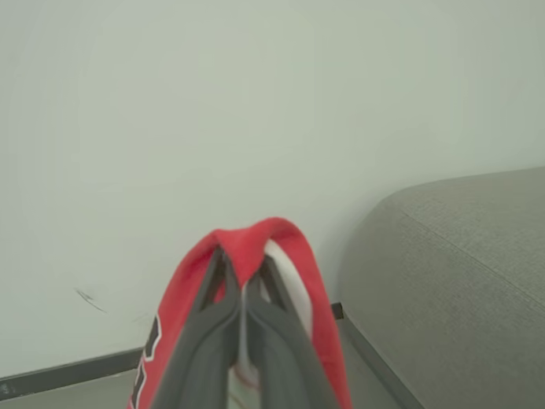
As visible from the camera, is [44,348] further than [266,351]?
Yes

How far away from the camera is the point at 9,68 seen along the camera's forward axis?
1.249 feet

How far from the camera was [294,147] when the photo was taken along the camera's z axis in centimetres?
56.2

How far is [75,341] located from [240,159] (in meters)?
0.39

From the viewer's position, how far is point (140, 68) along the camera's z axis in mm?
431

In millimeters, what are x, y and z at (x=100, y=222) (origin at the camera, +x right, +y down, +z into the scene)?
(-232, 25, 504)

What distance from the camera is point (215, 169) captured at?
532mm

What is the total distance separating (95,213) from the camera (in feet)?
1.63

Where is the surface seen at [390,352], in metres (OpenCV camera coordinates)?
(0.169, 0.213, 0.563)

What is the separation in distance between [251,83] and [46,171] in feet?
0.91

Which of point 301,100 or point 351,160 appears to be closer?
point 301,100

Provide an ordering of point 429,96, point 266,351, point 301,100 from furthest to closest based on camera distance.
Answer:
1. point 429,96
2. point 301,100
3. point 266,351

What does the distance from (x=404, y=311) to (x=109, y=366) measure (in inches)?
18.80

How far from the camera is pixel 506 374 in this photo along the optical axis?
1.321 feet

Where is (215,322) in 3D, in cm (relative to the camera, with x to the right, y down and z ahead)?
(-1.1, 2.3, 7.5)

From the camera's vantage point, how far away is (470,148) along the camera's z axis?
694mm

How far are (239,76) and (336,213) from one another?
29.2 centimetres

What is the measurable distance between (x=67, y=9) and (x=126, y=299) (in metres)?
0.41

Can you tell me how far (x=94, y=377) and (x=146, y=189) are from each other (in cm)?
34.7

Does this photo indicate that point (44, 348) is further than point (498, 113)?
No

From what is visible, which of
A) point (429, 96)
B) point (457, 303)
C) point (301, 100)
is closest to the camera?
point (457, 303)

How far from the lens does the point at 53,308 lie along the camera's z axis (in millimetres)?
540

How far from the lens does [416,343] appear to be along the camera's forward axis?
51.2cm
